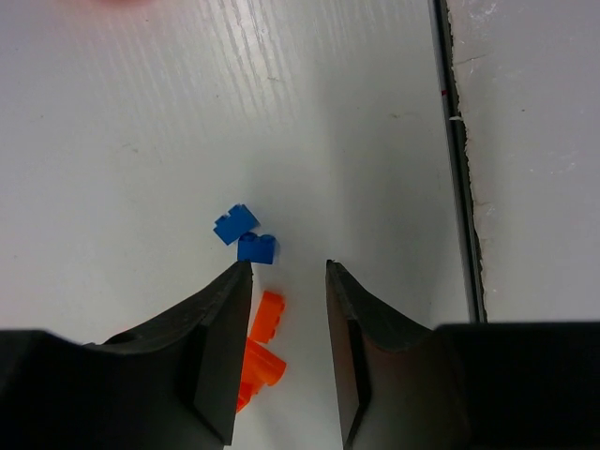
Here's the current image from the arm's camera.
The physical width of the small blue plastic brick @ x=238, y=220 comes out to 1.1 cm.
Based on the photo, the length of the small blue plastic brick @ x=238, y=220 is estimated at 1.8 cm.
